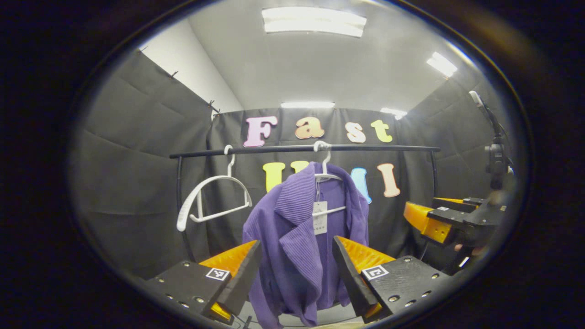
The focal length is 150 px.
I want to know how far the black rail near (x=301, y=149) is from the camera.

Approximately 380 millimeters.

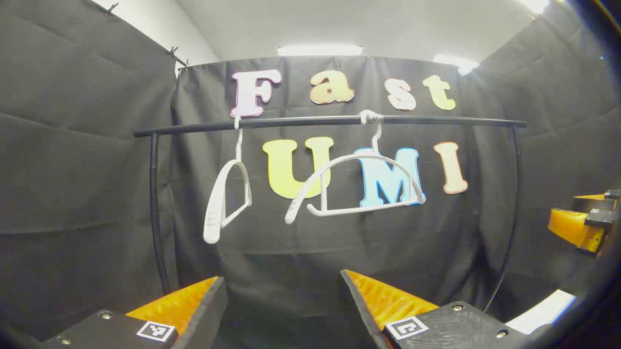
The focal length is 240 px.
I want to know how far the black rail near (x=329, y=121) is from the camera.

Approximately 431 millimeters.

